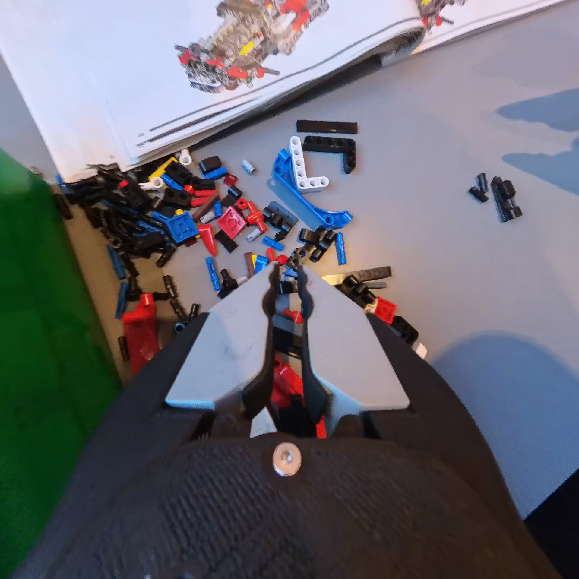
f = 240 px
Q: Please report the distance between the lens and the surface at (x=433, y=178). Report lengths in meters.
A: 0.199
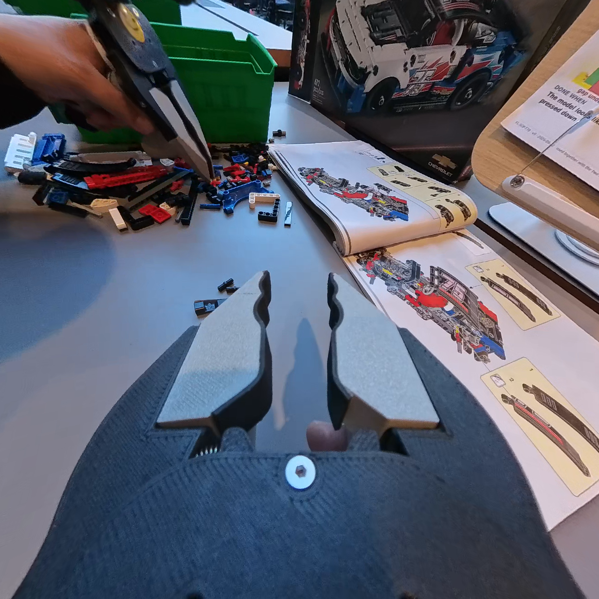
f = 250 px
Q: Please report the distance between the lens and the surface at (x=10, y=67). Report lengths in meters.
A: 0.213
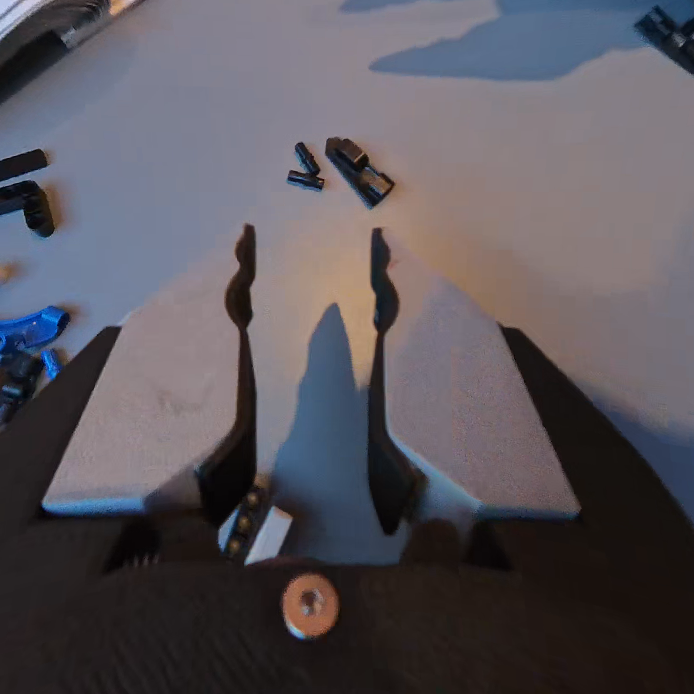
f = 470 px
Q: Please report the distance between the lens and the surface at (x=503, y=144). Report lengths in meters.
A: 0.221
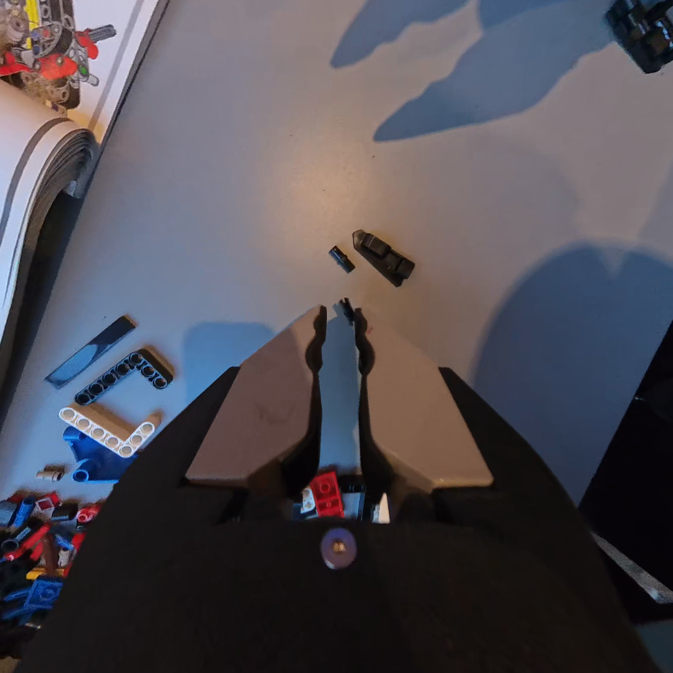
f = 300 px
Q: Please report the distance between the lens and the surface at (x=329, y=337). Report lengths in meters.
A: 0.175
